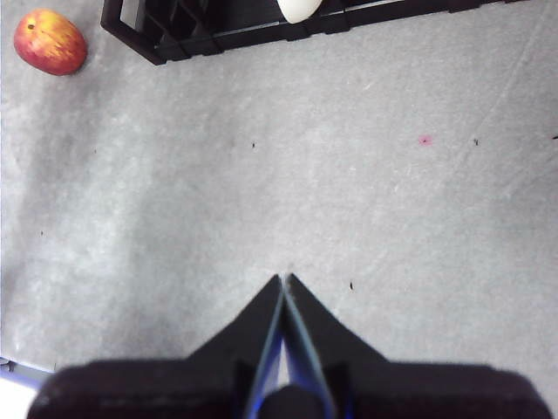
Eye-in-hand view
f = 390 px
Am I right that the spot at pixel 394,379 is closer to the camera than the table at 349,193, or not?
Yep
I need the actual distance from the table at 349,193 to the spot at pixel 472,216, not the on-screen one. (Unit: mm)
98 mm
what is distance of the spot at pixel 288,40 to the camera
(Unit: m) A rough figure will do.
0.39 m
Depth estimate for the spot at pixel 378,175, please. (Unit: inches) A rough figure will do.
13 in
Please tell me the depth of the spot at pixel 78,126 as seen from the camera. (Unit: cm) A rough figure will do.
50 cm
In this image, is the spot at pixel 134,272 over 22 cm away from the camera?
Yep
